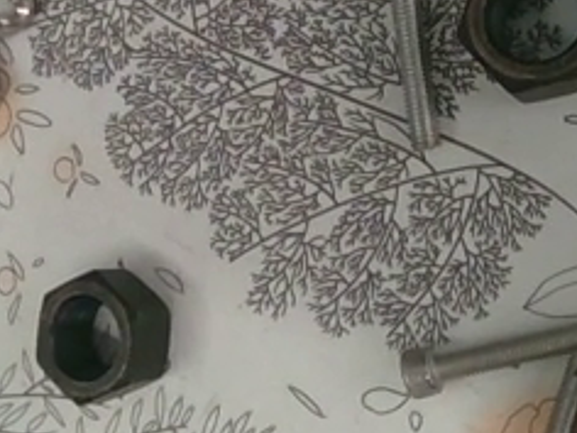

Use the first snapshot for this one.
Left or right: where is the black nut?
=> left
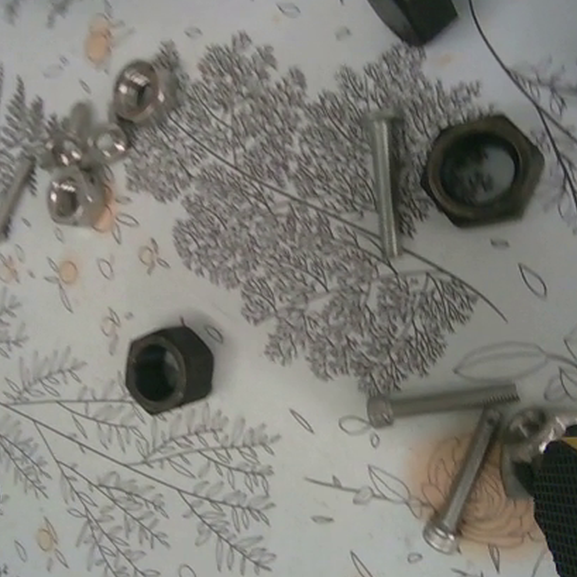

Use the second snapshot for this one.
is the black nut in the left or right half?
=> left
